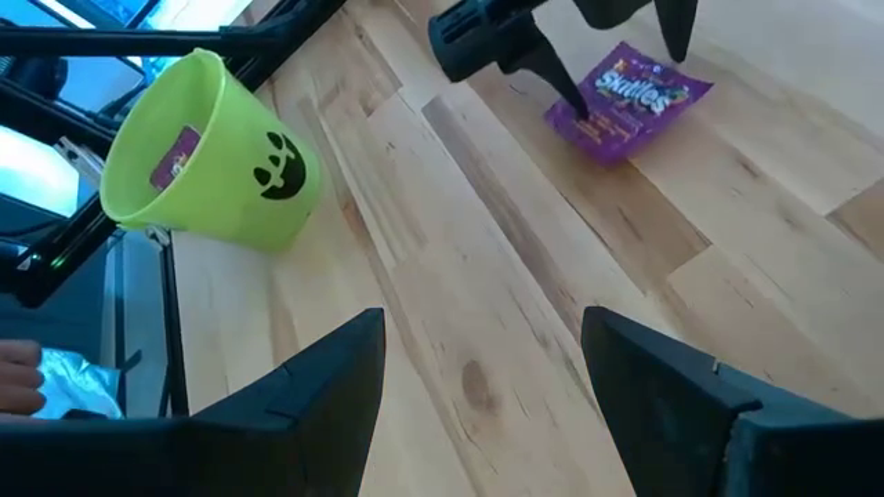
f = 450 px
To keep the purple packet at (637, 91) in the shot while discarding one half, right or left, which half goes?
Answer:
left
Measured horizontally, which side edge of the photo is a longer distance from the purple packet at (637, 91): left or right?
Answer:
left
